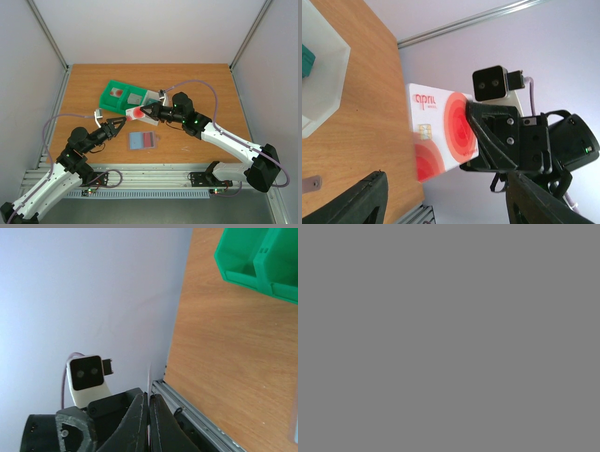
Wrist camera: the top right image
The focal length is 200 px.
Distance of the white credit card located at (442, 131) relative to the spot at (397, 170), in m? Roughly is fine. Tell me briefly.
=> About 0.52 m apart.
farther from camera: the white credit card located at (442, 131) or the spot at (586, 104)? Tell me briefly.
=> The spot at (586, 104) is the more distant one.
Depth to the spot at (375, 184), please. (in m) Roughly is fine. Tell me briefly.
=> Approximately 0.08 m.
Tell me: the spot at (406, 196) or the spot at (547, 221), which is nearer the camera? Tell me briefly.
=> The spot at (547, 221).
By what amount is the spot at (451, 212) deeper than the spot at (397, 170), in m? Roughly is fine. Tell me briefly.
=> Depth difference is 0.17 m.
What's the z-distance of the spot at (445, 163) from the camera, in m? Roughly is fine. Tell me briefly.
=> Depth: 0.13 m.
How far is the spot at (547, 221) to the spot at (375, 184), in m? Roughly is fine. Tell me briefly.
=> It comes to 0.07 m.
